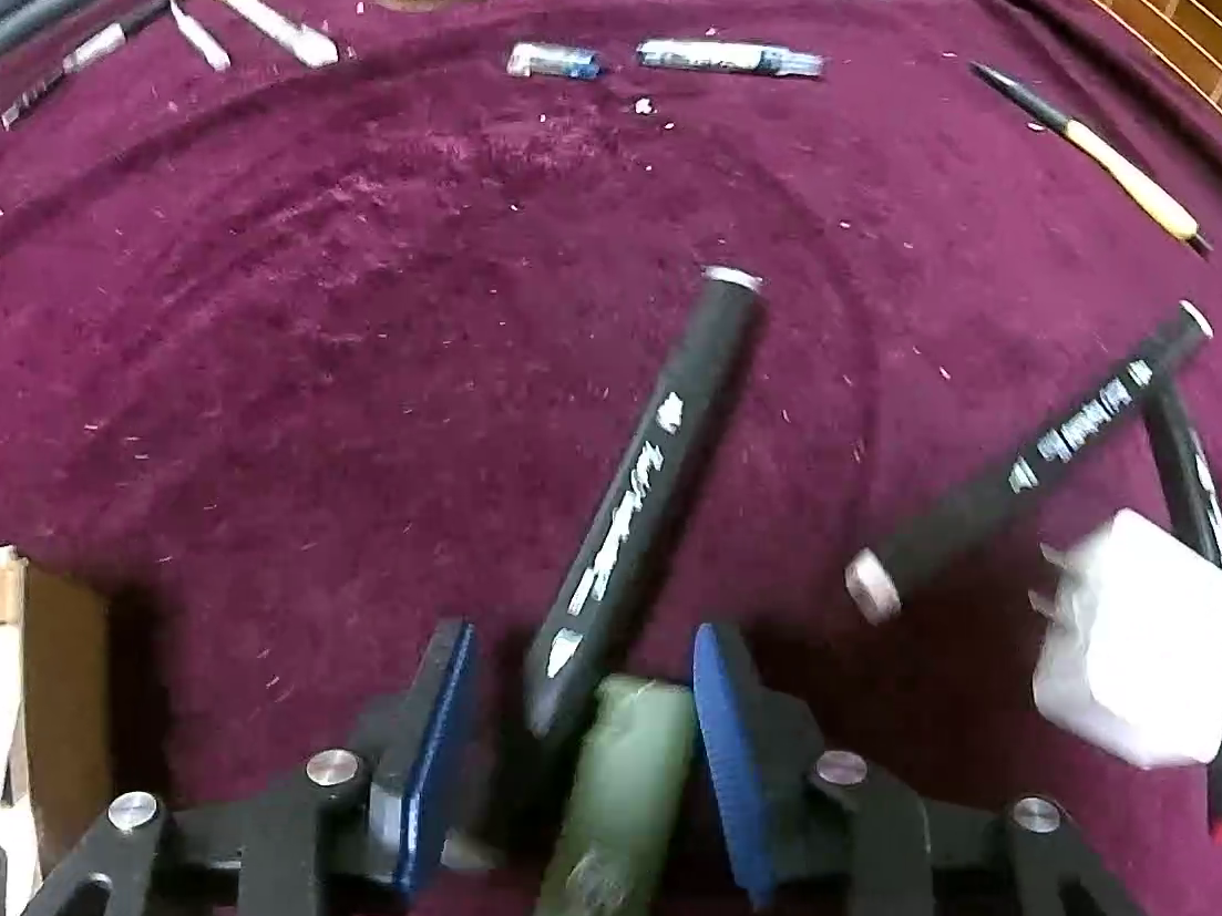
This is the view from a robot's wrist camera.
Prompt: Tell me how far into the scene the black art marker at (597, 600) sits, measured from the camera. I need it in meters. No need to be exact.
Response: 0.13

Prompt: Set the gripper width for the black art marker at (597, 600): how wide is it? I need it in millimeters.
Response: 15

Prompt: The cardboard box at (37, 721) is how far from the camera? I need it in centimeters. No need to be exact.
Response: 10

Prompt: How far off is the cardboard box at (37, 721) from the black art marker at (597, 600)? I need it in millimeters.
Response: 121

